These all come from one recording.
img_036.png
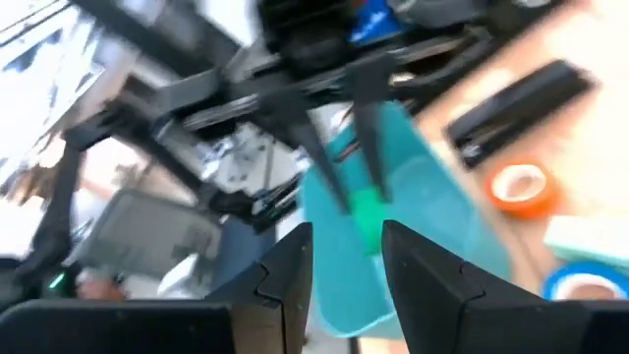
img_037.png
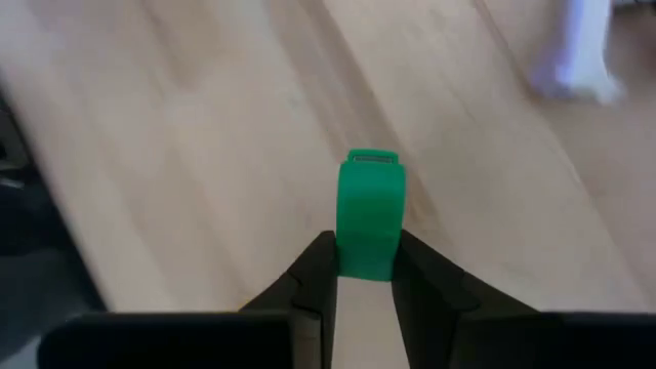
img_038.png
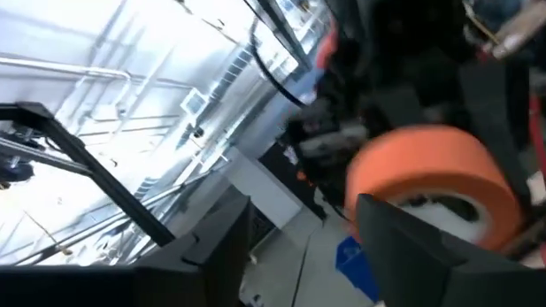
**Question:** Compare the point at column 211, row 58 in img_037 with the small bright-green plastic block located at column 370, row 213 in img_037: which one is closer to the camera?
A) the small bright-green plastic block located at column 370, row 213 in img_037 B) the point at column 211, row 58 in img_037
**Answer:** A)

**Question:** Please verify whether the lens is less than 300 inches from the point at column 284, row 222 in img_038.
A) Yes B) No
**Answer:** A)

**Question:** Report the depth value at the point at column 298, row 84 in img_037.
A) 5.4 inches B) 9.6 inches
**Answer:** A)

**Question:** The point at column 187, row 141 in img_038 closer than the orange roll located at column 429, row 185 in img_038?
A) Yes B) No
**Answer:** B)

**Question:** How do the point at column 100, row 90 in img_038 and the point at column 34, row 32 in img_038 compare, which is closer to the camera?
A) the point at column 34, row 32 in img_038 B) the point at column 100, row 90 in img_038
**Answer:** A)

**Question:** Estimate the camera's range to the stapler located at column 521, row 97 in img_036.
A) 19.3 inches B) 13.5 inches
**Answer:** B)

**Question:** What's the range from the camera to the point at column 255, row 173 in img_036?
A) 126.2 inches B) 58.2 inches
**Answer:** A)

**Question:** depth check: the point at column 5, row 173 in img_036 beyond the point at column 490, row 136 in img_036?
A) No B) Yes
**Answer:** B)

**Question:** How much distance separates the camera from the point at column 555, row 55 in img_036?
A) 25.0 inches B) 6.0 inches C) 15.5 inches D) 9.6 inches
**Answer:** C)

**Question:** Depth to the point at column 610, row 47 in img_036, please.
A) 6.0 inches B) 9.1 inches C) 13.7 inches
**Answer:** C)

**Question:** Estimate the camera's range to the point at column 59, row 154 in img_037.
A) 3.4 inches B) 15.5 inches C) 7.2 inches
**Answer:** C)

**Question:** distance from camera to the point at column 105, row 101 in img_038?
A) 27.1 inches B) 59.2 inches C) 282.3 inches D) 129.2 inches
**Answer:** D)

